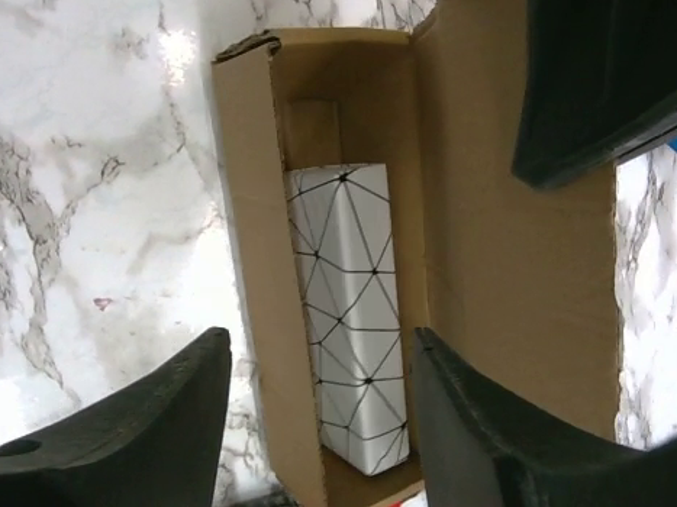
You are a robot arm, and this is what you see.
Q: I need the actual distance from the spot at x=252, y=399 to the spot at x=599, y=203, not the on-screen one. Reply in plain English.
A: 9.4 inches
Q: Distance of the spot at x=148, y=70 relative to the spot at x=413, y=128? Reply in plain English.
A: Around 5.4 inches, point to point.
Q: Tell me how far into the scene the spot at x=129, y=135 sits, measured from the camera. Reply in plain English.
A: Maybe 11.3 inches.
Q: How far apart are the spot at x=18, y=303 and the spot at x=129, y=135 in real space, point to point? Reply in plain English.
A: Roughly 3.9 inches in a straight line.
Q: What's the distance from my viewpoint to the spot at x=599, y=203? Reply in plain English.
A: Close to 6.0 inches.
